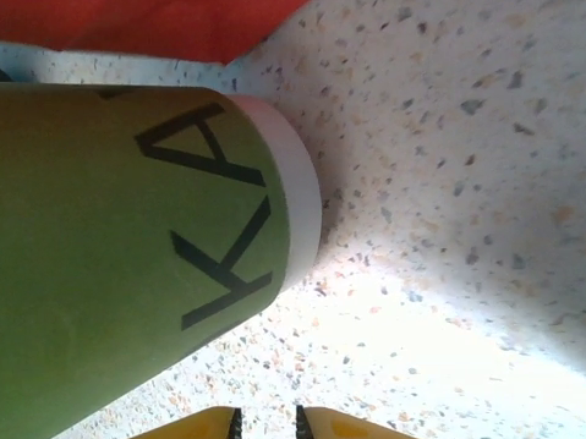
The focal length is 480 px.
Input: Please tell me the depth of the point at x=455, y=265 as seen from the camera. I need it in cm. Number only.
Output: 11.8
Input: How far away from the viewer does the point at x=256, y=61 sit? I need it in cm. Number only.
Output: 14.3
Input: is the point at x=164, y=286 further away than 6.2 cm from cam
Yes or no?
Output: yes
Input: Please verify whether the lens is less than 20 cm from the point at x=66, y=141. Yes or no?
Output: yes
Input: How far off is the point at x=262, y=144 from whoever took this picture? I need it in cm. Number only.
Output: 11.2
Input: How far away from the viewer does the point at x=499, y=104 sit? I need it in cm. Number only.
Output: 10.6
